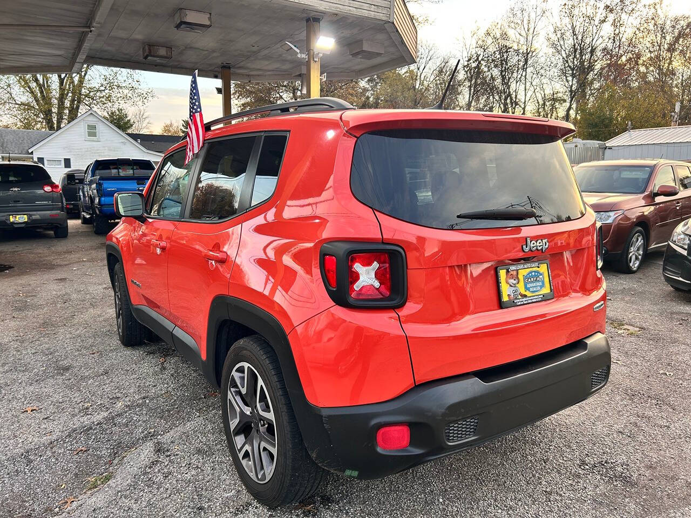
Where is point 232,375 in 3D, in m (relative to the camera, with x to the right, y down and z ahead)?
(-0.57, 0.60, 2.49)

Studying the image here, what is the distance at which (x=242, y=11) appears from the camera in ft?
31.6

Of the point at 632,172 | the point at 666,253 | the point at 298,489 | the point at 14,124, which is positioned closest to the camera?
the point at 298,489

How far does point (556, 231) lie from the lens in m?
2.28

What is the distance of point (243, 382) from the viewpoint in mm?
2414

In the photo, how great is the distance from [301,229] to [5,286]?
7.13 metres

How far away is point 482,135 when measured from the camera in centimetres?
223

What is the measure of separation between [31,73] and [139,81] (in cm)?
2804

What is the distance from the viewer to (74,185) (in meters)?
18.1

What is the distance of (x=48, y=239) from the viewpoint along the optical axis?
40.9 feet

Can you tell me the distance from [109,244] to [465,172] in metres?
3.73

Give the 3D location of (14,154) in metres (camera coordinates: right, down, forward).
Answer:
(-28.64, -9.05, 42.25)

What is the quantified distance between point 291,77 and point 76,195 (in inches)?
362

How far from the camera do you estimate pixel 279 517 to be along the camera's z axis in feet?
7.48

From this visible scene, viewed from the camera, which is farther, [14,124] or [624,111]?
[14,124]

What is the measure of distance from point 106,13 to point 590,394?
388 inches

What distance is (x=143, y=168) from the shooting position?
44.4 feet

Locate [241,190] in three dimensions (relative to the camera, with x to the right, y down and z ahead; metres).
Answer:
(-0.56, -0.36, 2.60)

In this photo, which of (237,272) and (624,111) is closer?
(237,272)

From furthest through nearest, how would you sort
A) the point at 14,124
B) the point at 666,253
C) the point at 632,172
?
the point at 14,124 > the point at 632,172 > the point at 666,253

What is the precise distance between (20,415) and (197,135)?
2.27m

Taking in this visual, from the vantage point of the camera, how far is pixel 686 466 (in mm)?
2650

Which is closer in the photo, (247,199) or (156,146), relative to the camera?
(247,199)
